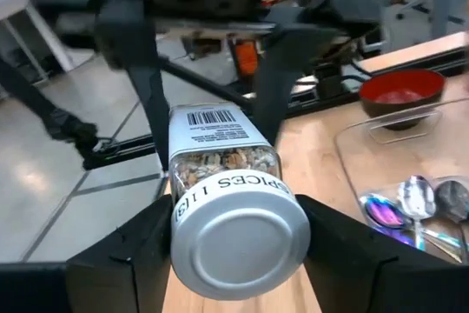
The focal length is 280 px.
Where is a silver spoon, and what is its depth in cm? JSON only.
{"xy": [416, 194], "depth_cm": 32.5}
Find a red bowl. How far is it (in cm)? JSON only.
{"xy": [399, 90], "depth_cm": 47.1}
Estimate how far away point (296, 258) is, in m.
0.090
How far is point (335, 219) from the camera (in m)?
0.081
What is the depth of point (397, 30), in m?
2.615
